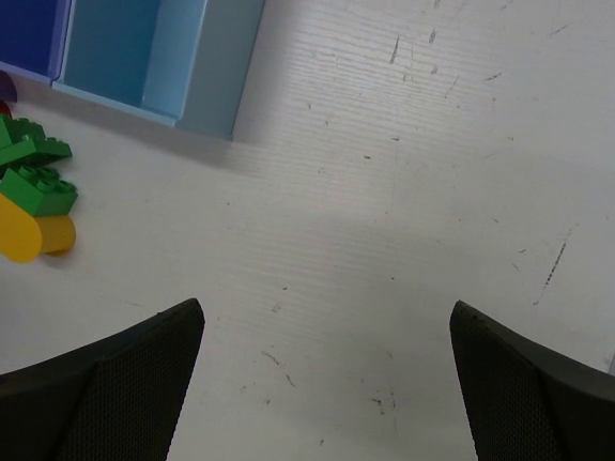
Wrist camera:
Answer true or false: in the wrist camera view, the gripper is to the left of the green block at (34,189). -> False
Which way should I slide the picture under the crop box to centre the light blue bin at (165,61), right or left? -> Right
Which half of the photo could you skip when looking for the green block at (34,189), left or right? -> Right
